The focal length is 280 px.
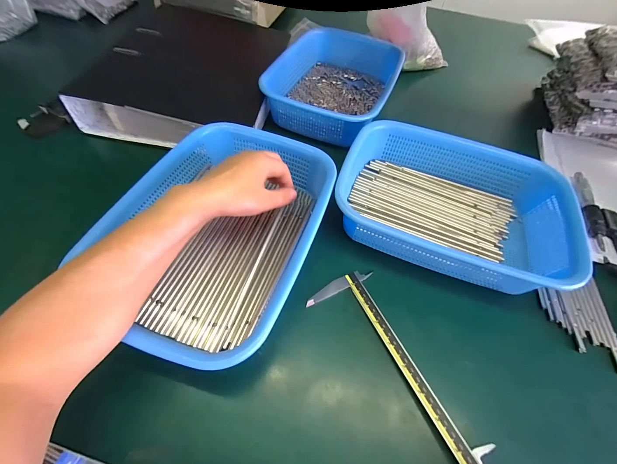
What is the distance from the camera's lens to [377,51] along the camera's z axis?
1.804ft

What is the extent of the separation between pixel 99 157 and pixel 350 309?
518mm

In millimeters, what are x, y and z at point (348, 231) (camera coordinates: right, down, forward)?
(53, 0, 369)

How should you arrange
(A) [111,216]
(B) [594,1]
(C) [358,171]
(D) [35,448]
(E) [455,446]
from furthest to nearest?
1. (B) [594,1]
2. (C) [358,171]
3. (A) [111,216]
4. (E) [455,446]
5. (D) [35,448]

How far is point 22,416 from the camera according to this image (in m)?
0.161

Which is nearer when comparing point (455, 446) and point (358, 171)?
point (455, 446)

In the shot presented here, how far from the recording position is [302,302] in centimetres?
32.4

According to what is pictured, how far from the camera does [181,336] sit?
28.0 centimetres

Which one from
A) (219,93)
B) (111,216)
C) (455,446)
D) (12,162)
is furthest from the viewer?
(219,93)

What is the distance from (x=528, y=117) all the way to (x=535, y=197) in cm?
35.8

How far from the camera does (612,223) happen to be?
1.290 ft

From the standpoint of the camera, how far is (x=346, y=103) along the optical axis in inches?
21.31

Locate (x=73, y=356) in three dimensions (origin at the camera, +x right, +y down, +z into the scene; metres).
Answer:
(-0.160, 0.084, 0.188)

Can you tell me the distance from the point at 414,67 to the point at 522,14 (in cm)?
134.5

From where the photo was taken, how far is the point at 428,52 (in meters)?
0.602

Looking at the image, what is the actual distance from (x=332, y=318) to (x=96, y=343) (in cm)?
21.7

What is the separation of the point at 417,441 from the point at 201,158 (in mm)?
413

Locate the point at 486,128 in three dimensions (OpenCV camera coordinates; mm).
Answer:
(542, -315, 845)

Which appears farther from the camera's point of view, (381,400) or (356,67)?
(356,67)

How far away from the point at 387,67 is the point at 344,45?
10.2 centimetres

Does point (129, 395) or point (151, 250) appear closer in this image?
point (151, 250)

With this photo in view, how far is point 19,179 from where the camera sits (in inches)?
20.31

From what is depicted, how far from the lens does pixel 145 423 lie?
0.828 ft
